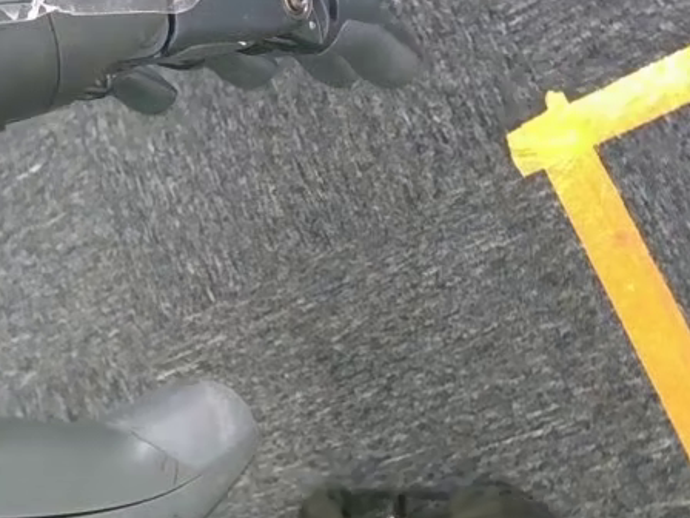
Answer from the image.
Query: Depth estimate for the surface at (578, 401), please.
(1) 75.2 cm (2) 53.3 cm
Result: 2
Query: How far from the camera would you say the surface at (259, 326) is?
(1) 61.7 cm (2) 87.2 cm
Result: 1
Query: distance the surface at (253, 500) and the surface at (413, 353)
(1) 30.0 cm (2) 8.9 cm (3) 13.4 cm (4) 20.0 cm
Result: 4
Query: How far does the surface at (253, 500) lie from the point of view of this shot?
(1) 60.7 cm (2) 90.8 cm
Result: 1
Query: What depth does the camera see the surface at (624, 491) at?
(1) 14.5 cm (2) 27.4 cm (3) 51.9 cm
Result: 3
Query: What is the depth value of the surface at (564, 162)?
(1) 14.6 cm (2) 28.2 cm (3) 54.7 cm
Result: 3
